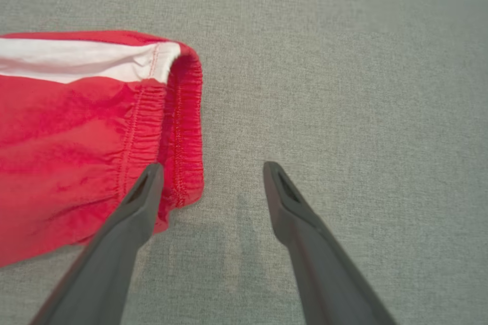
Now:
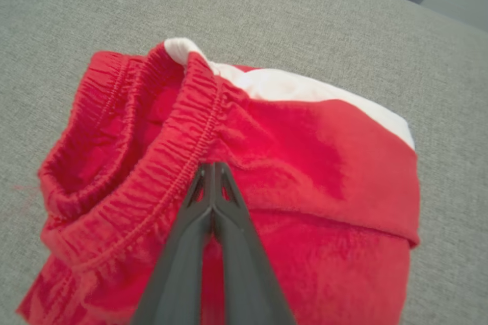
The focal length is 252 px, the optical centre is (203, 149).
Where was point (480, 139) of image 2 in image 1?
[191, 31]
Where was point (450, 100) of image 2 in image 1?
[170, 7]
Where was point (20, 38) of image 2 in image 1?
out of view
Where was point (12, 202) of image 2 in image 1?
out of view
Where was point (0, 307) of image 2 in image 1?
out of view
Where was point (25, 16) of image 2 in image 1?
out of view
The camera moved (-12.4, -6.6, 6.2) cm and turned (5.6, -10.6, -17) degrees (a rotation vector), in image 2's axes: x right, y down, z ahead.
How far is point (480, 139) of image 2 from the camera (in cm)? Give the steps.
In image 1: (191, 31)
Lens distortion: too large to triangulate
Depth by eye: about 15.6 cm
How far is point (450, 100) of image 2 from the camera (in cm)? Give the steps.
In image 1: (170, 7)
Lens distortion: too large to triangulate
Depth by eye: about 16.8 cm
